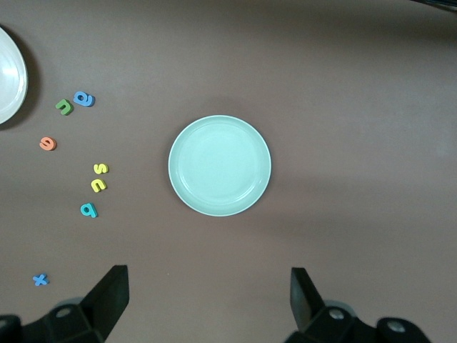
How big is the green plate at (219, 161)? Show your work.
Physical span ≈ 19.9 cm
Edge pixels: (168, 165), (270, 165)
Span in pixels = 270 - 168 = 102 px
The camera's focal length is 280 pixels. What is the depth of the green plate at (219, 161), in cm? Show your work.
Distance = focal length * physical span / span in pixels = 280 * 19.9 / 102 = 54.6 cm
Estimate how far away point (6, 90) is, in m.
0.508
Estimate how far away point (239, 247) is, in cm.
59.3
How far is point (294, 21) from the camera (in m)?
0.516
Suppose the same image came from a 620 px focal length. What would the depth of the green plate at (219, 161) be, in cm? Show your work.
Distance = focal length * physical span / span in pixels = 620 * 19.9 / 102 = 121.0 cm
